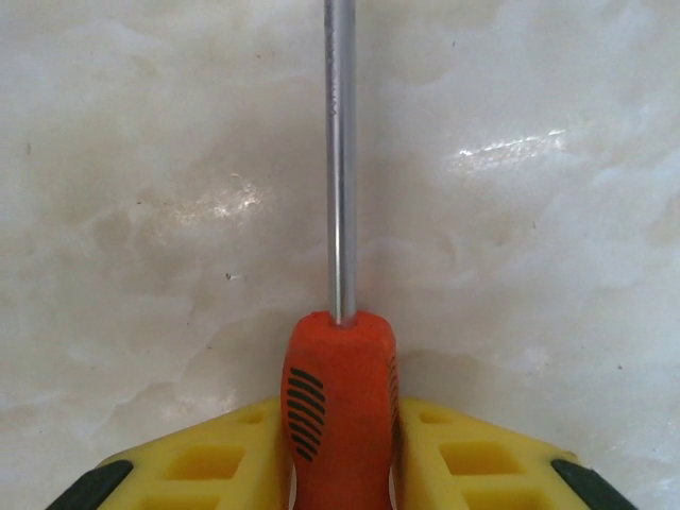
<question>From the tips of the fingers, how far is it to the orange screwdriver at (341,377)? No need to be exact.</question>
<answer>~0.03 m.</answer>
